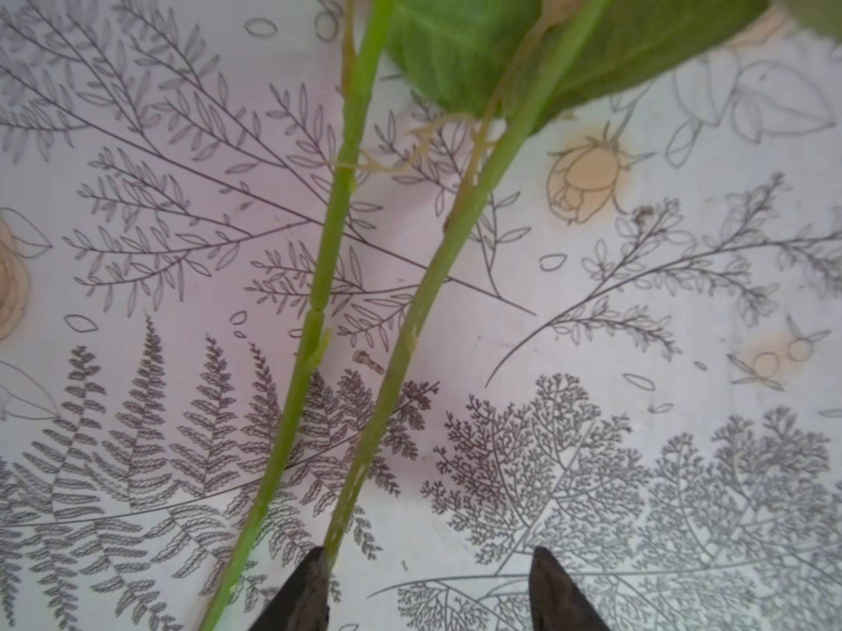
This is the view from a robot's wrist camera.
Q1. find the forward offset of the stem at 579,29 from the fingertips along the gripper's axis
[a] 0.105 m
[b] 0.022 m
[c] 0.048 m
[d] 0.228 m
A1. c

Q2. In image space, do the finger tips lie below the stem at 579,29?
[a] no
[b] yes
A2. b

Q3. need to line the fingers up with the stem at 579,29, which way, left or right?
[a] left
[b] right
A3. b

